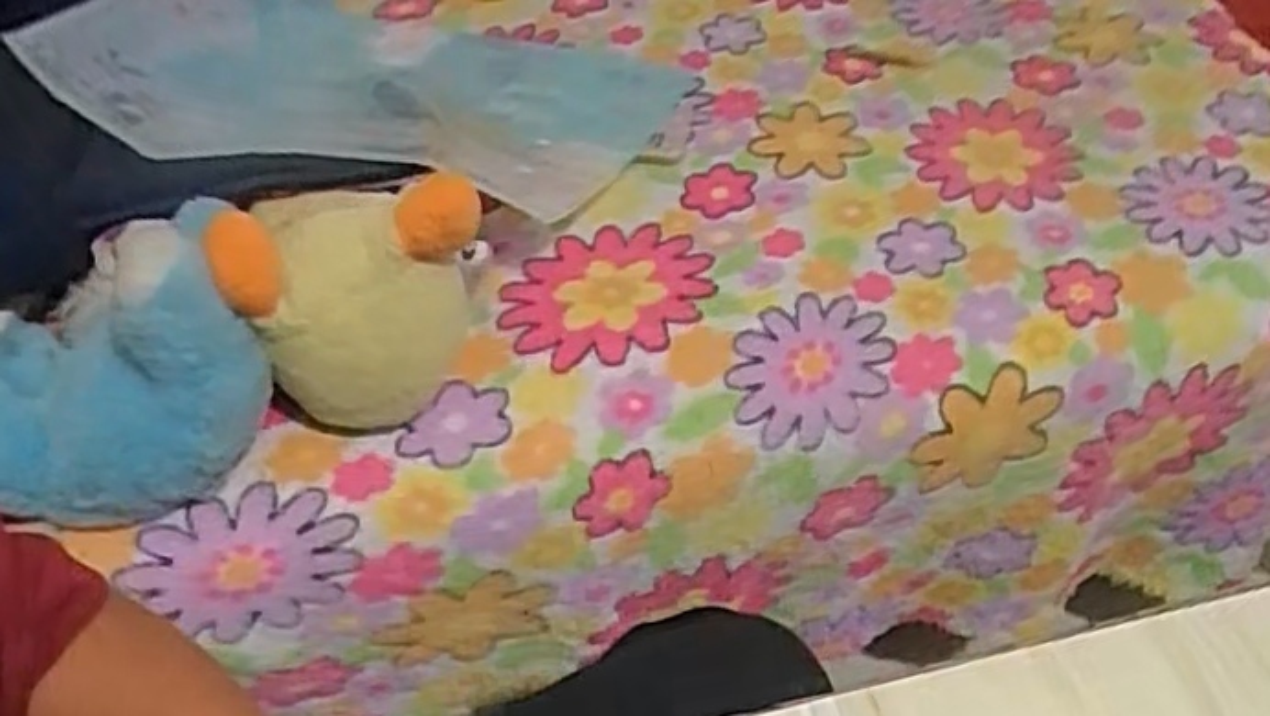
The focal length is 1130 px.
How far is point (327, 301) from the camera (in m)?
0.590
